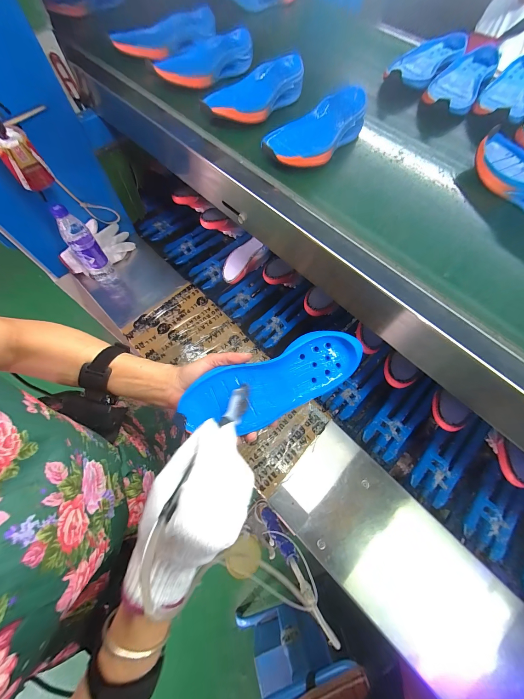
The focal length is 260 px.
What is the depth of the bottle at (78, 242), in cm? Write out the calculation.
Endpoints: (56, 204), (105, 279)
Real size ~ 23.7 cm
Apparent size = sqrt((105 - 56)**2 + (279 - 204)**2) = 90 px
Depth = focal length * real size / apparent size = 260 * 23.7 / 90 = 68.5 cm
